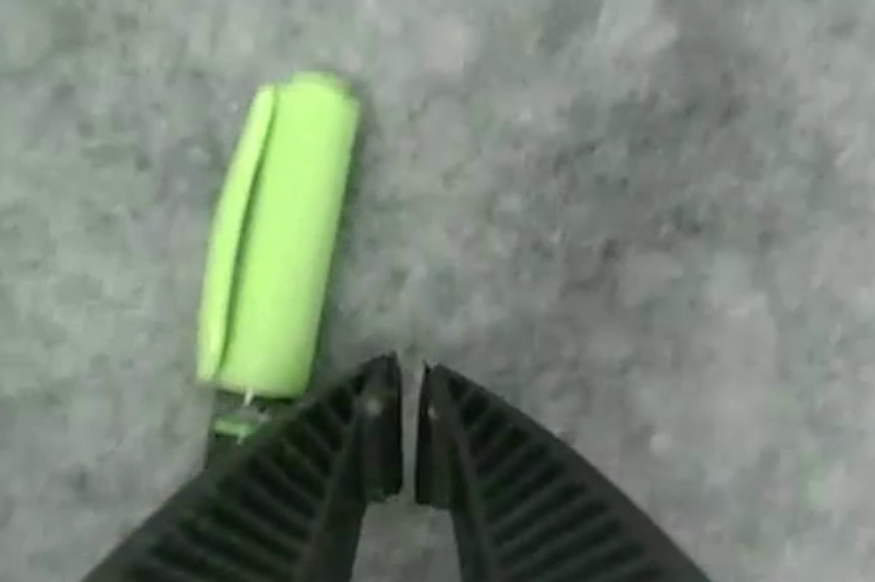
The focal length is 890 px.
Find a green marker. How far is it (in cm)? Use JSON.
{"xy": [280, 234], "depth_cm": 11.3}
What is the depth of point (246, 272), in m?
0.113
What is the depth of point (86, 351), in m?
0.116
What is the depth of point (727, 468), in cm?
14.1
